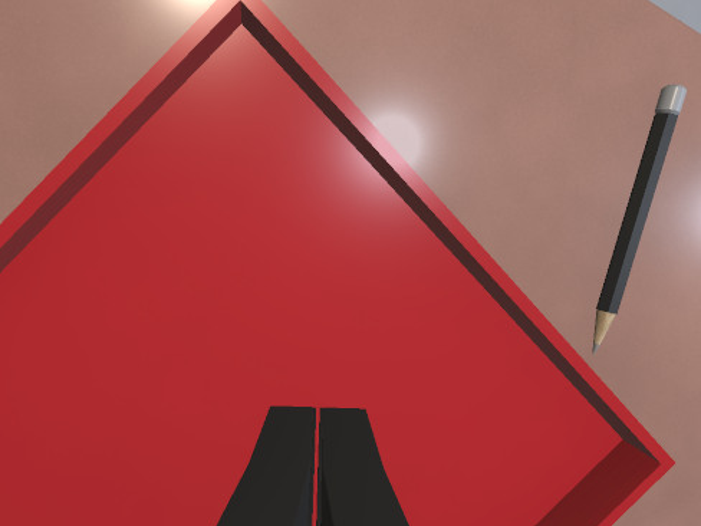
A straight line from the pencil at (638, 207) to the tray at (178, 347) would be 6.1 in long.
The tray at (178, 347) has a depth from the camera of 6.0 in.
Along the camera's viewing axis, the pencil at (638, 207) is 6.8 in out.
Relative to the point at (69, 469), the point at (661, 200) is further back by 1.2 in.
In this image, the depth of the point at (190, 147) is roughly 5.7 in.
